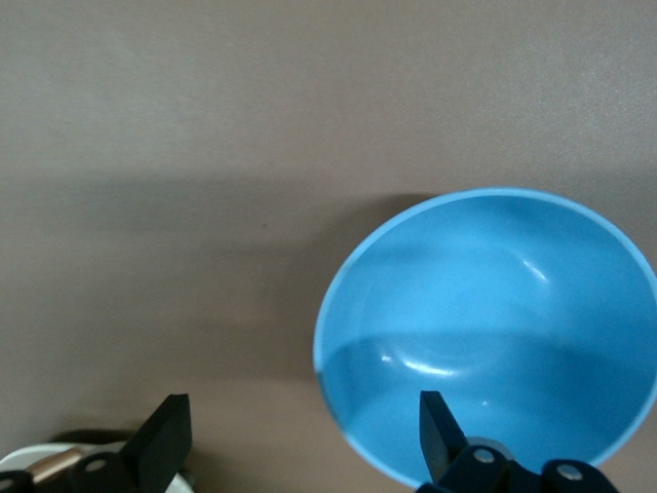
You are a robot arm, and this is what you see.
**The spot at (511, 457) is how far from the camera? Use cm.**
Roughly 18.6 centimetres.

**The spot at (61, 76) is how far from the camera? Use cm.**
Roughly 20.5 centimetres.

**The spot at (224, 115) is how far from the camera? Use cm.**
Roughly 20.2 centimetres.

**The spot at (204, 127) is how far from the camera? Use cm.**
Roughly 20.4 centimetres.

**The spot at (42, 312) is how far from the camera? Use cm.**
Roughly 24.0 centimetres.

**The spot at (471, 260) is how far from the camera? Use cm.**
Roughly 20.3 centimetres.

